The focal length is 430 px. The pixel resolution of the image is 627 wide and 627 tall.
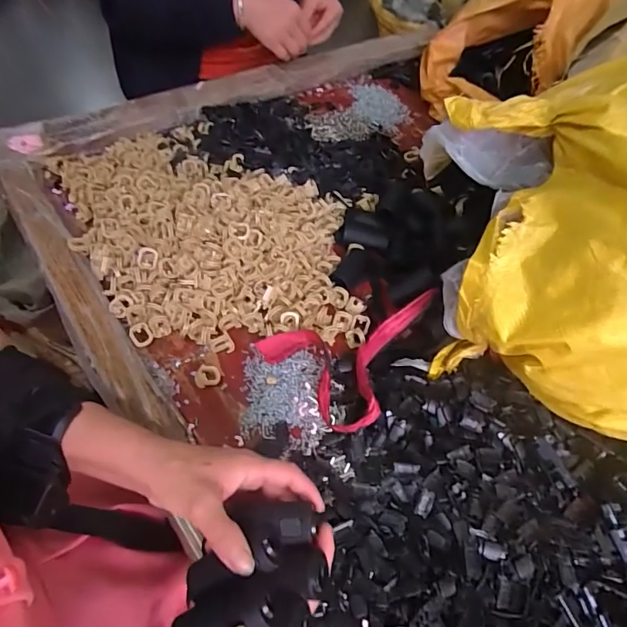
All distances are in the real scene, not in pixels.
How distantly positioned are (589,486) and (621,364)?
7.13 inches

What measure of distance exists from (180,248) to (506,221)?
0.365m

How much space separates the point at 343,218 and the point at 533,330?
0.329m

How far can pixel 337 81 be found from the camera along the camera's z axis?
84.4 cm

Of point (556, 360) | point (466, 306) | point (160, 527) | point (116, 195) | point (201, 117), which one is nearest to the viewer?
point (556, 360)

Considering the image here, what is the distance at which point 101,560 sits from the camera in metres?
0.388

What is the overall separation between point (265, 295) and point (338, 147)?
1.028 feet

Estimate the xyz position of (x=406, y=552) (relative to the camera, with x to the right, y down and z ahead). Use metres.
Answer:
(0.081, 0.208, 0.378)

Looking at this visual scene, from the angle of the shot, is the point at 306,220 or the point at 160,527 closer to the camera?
the point at 160,527

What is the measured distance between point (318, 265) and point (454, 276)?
20.5cm

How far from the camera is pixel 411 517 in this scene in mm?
397

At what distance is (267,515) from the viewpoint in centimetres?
31.8

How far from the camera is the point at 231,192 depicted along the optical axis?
560mm

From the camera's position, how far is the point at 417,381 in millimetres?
474

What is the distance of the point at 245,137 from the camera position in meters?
0.672

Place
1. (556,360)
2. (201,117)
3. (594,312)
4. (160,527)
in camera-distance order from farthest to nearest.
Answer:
(201,117), (160,527), (556,360), (594,312)

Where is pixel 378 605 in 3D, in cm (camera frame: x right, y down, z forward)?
(5.4, 24.3, 36.2)

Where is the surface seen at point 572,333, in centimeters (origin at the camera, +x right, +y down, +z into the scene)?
(19.3, 1.5, 32.4)

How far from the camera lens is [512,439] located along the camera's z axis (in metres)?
0.427

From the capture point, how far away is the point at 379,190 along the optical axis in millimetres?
617

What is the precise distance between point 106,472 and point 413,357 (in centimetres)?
32.4

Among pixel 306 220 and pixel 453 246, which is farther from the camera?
pixel 306 220
